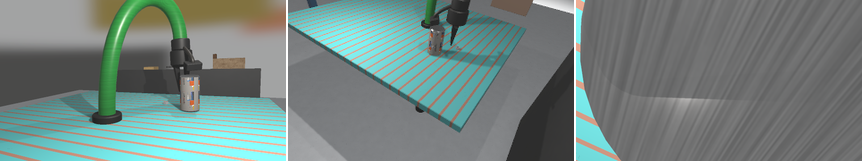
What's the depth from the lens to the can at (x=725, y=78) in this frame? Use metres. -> ~0.020 m
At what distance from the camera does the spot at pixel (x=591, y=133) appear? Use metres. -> ~0.183 m
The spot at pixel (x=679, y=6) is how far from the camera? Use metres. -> ~0.018 m
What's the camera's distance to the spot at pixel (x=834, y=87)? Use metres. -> ~0.020 m
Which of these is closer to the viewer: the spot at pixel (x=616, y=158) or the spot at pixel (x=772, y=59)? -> the spot at pixel (x=772, y=59)
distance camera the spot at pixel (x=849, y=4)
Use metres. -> ~0.017 m
